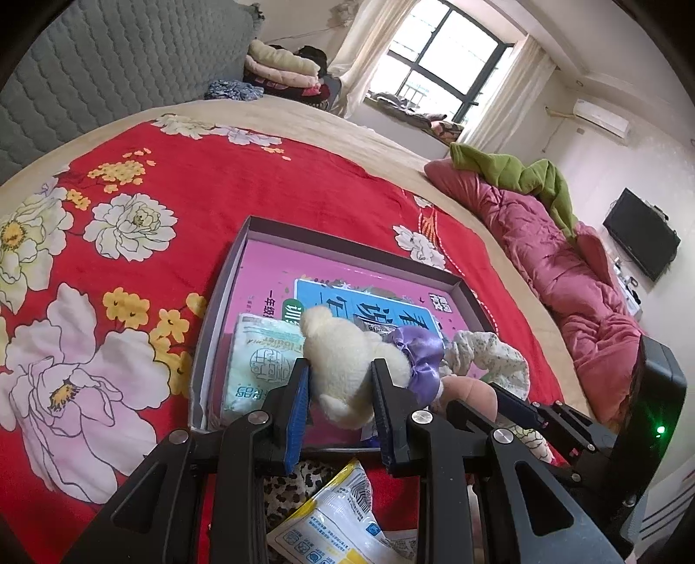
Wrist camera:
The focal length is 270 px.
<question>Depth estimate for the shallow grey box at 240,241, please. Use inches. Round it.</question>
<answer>10</answer>
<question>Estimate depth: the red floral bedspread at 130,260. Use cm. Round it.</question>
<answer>18</answer>
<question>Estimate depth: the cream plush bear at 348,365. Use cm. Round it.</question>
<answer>11</answer>
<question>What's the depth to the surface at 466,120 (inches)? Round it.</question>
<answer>108</answer>
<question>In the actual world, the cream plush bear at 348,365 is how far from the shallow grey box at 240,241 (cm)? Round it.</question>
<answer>19</answer>
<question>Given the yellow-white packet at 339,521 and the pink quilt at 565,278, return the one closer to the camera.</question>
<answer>yellow-white packet</answer>
